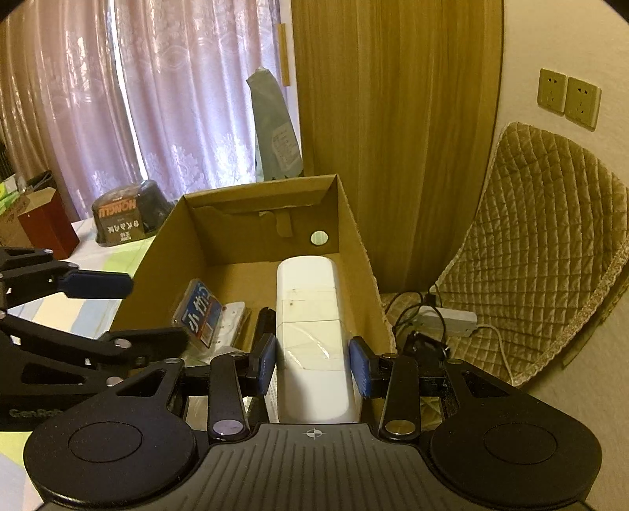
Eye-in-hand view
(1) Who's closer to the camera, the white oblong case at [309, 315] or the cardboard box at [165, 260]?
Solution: the white oblong case
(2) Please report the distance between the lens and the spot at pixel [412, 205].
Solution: around 733 mm
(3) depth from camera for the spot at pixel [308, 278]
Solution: around 166 mm
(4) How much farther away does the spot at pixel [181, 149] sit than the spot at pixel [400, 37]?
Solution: around 864 mm
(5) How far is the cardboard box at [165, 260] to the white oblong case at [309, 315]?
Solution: around 227 mm
